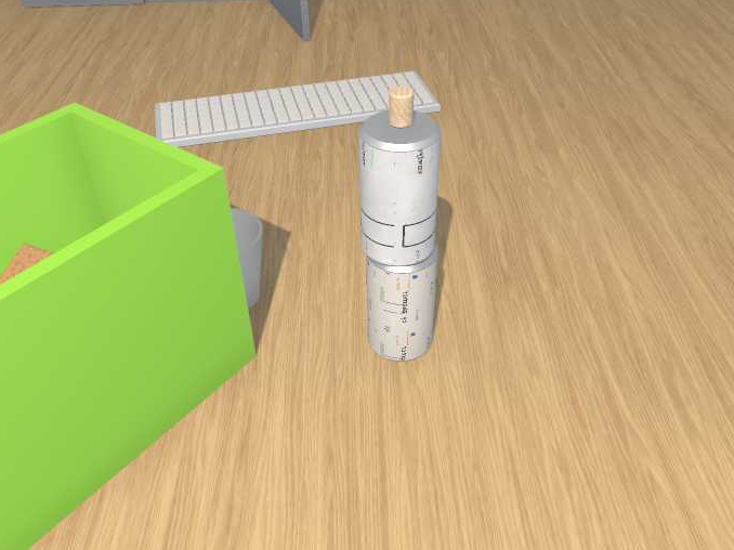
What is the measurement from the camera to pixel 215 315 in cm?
62.2

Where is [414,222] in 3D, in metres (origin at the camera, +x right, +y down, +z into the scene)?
(0.039, -0.044, 0.579)

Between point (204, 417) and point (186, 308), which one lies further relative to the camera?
point (204, 417)

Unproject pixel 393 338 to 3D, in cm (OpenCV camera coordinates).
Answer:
(2.5, 6.1, 66.6)

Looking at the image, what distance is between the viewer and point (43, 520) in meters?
0.546

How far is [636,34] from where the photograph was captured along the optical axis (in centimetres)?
131.8

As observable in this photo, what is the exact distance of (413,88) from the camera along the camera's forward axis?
3.689ft

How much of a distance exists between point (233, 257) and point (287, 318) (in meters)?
0.148

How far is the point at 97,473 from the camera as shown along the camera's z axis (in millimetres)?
576

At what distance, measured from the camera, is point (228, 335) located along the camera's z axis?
64.8 cm

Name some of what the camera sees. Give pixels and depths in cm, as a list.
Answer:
- can (398, 188): 55.5 cm
- keyboard (284, 109): 107.0 cm
- cylinder (401, 107): 53.9 cm

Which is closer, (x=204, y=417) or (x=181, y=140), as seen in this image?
(x=204, y=417)

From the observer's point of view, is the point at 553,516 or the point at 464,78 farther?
the point at 464,78

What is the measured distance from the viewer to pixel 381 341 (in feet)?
2.219

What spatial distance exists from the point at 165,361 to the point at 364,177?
23.0cm

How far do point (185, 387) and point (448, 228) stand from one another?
1.266 feet

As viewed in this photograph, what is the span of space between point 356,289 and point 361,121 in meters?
0.387

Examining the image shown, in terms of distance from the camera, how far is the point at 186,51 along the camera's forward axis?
129.3 cm
